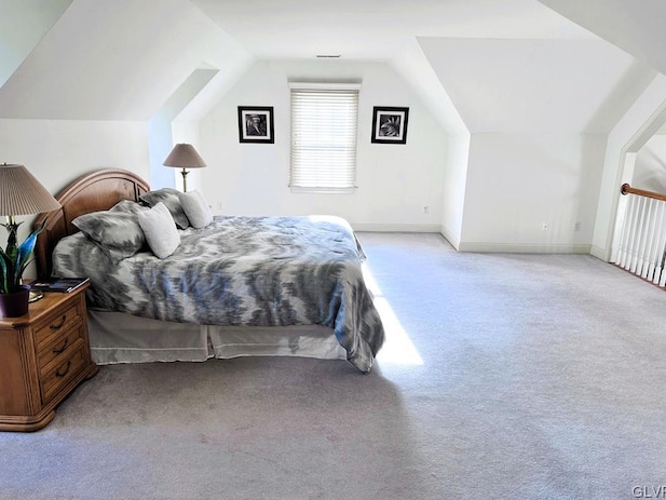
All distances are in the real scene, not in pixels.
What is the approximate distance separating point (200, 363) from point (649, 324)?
3369 millimetres

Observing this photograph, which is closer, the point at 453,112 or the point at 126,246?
the point at 126,246

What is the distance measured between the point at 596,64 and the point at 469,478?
4.18 m

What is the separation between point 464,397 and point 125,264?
6.98 feet

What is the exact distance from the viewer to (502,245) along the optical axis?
18.5 ft

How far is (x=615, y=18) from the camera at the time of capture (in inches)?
85.7

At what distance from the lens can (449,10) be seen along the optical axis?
3185 millimetres

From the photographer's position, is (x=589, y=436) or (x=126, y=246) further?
(x=126, y=246)

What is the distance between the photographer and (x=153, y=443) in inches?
82.8

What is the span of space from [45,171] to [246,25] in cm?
200

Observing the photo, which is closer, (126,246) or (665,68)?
(665,68)

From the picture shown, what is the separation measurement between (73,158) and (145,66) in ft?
2.85

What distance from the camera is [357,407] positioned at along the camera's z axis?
2414mm

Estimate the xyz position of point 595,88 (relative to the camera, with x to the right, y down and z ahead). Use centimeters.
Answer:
(269, -166, 468)

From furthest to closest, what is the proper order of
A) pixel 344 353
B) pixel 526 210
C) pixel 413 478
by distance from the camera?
pixel 526 210
pixel 344 353
pixel 413 478

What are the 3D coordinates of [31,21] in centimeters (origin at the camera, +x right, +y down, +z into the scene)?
(-164, -125, 246)

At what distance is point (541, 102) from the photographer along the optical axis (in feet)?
16.1

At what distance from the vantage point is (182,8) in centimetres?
308

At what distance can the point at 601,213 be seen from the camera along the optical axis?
5.40 metres

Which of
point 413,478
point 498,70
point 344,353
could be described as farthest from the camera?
point 498,70

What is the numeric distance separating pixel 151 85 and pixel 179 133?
5.65 ft

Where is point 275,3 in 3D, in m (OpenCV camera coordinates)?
(-0.39, -1.69, 3.12)

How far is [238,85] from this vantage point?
6.11m
